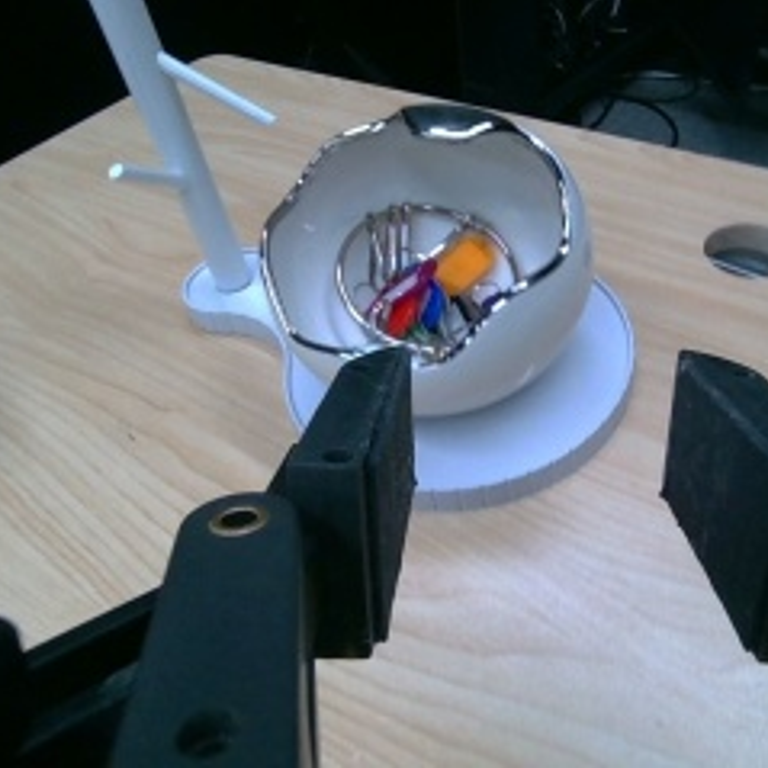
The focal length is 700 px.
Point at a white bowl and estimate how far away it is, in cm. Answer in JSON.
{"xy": [441, 165], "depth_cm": 33.3}
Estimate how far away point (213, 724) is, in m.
0.049
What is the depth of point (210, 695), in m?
0.050
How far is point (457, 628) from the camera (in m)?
0.258
